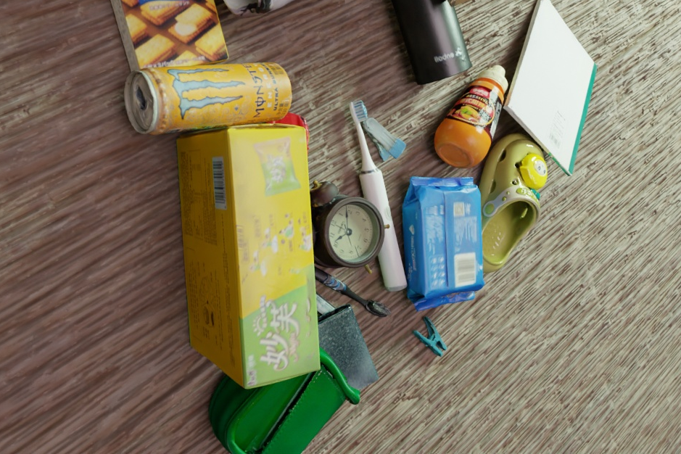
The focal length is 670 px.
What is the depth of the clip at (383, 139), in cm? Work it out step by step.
Edge pixels: (369, 116), (396, 158)
Physical span ~ 5.7 cm
Span in the image = sqrt((396 - 369)**2 + (158 - 116)**2) = 50 px
Depth = focal length * physical span / span in the image = 670 * 5.7 / 50 = 76.4 cm
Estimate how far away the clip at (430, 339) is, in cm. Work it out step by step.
Edge pixels: (413, 330), (441, 355)
Physical span ~ 4.6 cm
Span in the image = sqrt((441 - 413)**2 + (355 - 330)**2) = 38 px
Depth = focal length * physical span / span in the image = 670 * 4.6 / 38 = 81.1 cm
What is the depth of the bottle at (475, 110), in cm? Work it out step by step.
Edge pixels: (504, 68), (442, 160)
Physical span ~ 13.7 cm
Span in the image = sqrt((504 - 442)**2 + (160 - 68)**2) = 111 px
Depth = focal length * physical span / span in the image = 670 * 13.7 / 111 = 82.7 cm
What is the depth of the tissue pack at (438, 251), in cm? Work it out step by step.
Edge pixels: (439, 177), (445, 304)
Physical span ~ 15.1 cm
Span in the image = sqrt((445 - 439)**2 + (304 - 177)**2) = 127 px
Depth = focal length * physical span / span in the image = 670 * 15.1 / 127 = 79.7 cm
